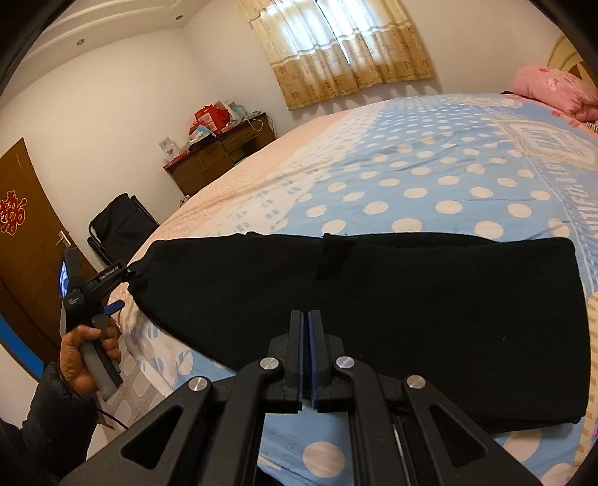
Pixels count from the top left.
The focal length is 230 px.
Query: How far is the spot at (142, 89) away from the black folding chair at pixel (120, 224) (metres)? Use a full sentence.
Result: As the crow flies, the spot at (142, 89) to the black folding chair at pixel (120, 224) is 1.502 m.
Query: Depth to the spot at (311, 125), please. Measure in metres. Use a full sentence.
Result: The z-distance from the camera to the spot at (311, 125) is 1.131 m.
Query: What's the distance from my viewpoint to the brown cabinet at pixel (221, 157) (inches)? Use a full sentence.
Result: The brown cabinet at pixel (221, 157) sits 73.0 in from the camera.
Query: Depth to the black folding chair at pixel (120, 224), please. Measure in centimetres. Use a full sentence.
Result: The camera sees the black folding chair at pixel (120, 224) at a depth of 146.4 cm.
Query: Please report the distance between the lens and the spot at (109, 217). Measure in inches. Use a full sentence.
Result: Relative to the camera, the spot at (109, 217) sits at a depth of 55.0 in.
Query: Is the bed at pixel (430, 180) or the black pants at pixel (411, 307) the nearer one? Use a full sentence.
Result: Looking at the bed at pixel (430, 180) and the black pants at pixel (411, 307), what sits nearer the lens is the black pants.
